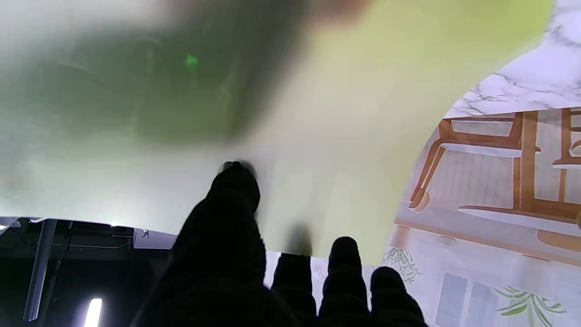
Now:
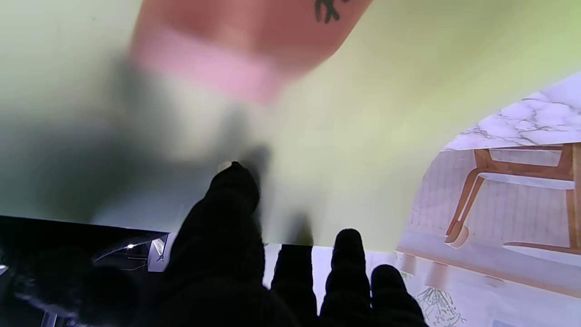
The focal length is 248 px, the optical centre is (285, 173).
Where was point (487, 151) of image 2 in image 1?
[449, 122]
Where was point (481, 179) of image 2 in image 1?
[442, 149]
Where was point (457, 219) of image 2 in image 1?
[420, 186]
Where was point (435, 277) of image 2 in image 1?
[399, 239]
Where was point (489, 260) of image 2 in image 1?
[445, 222]
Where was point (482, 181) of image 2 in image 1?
[444, 151]
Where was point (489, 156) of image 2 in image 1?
[451, 128]
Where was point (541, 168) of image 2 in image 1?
[495, 138]
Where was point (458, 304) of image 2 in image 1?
[416, 260]
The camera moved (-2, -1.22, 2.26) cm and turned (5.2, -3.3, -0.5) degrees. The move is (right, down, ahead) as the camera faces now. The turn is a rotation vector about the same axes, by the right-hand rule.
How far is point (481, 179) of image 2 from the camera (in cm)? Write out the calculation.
Match in image 1: (442, 149)
Lens distortion: small
With the camera's turn undone = (442, 149) rotated by (-5.2, 3.3, 0.5) degrees = (462, 173)
Disparity in x = 462 - 481 = -19 px
Pixels from centre = 462 - 285 = 177 px
Depth = (focal length * move right - pixels from centre * move ahead) / disparity = (248 * (-2) - 177 * 2.26) / (-19) = (-496 - 400.02) / (-19) = -896.02 / (-19) = 47.2 cm
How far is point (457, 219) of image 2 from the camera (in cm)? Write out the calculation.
Match in image 1: (420, 186)
Lens distortion: small
With the camera's turn undone = (420, 186) rotated by (-5.2, 3.3, 0.5) degrees = (440, 211)
Disparity in x = 440 - 457 = -17 px
Pixels from centre = 440 - 285 = 155 px
Depth = (focal length * move right - pixels from centre * move ahead) / disparity = (248 * (-2) - 155 * 2.26) / (-17) = (-496 - 350.3) / (-17) = -846.3 / (-17) = 49.8 cm
